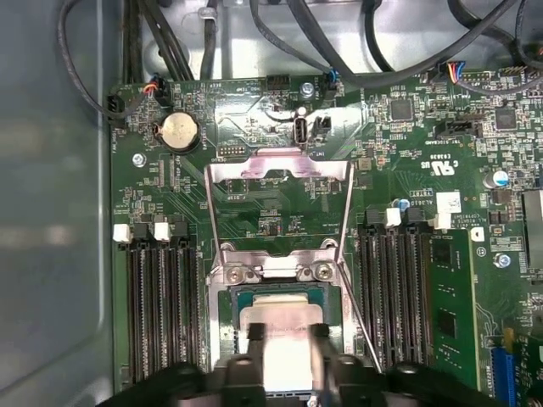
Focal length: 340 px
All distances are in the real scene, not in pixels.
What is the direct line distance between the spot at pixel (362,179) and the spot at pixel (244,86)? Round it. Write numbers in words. eight centimetres
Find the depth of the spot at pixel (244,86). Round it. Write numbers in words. nineteen centimetres
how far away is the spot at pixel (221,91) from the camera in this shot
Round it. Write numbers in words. nineteen centimetres
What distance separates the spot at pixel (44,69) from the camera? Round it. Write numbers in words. fourteen centimetres
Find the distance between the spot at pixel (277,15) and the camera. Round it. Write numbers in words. twenty centimetres
